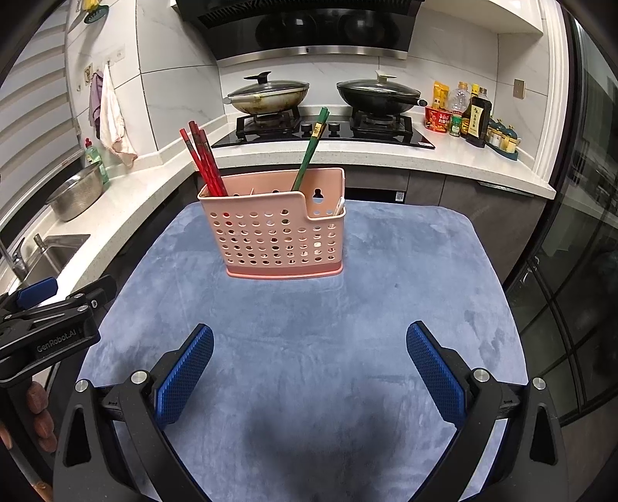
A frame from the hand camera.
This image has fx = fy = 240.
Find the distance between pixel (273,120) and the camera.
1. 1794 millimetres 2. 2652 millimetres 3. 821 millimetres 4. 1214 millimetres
3
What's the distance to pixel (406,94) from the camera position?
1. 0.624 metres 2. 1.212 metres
1
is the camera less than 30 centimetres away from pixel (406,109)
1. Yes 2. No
2
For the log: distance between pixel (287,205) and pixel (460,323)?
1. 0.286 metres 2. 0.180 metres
1
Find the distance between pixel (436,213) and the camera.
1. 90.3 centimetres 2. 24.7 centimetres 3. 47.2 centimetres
3
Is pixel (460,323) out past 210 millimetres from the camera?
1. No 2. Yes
2
